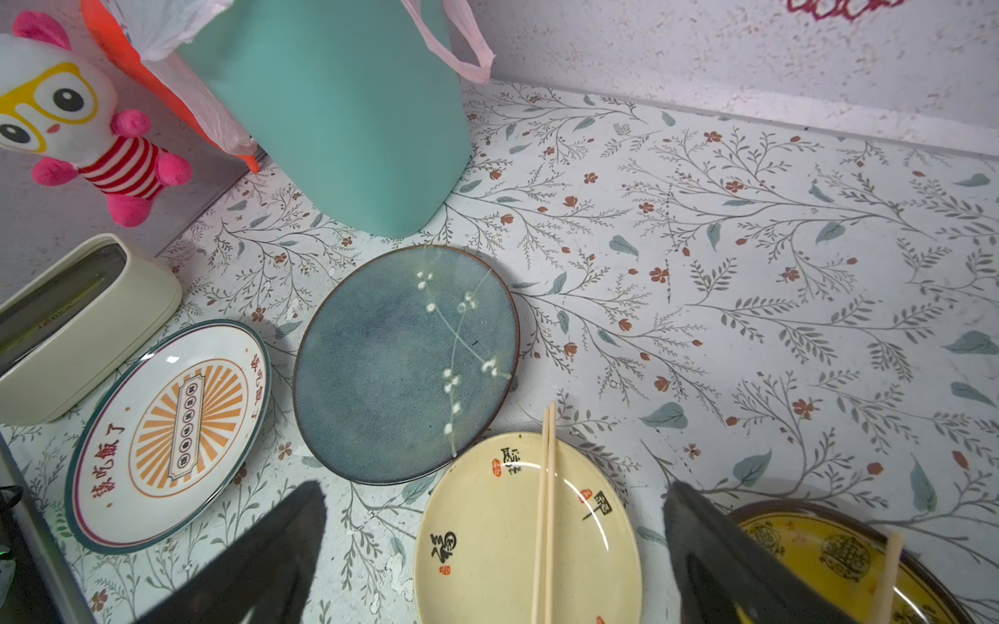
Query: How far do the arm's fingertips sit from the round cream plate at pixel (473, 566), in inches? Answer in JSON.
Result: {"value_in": 7.8}
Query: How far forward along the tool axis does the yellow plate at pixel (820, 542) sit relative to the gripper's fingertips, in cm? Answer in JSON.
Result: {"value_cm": 7.2}
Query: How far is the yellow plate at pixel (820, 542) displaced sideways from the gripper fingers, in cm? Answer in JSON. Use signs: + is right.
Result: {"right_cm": 20.2}
